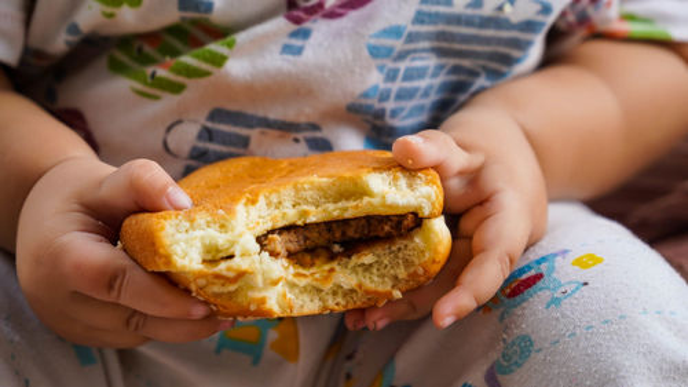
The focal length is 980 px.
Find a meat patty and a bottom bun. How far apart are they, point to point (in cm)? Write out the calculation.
Meat patty: pixel (336, 233), depth ≈ 29.1 cm
Bottom bun: pixel (322, 277), depth ≈ 28.8 cm
Offset in the image plane ≈ 1.3 cm
Depth offset = 29.1 − 28.8 = 0.3 cm
Distance = √(offset in the image plane² + depth offset²) = √(1.3² + 0.3²) = 1.3 cm
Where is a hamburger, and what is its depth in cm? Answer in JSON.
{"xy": [296, 233], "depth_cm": 28.8}
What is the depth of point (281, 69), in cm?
36.2
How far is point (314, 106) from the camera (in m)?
0.368
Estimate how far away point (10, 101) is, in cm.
36.1
